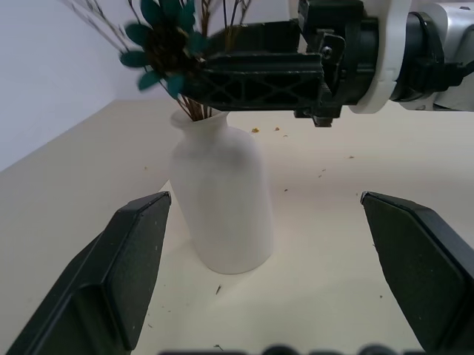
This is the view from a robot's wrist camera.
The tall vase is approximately 3 inches in width.
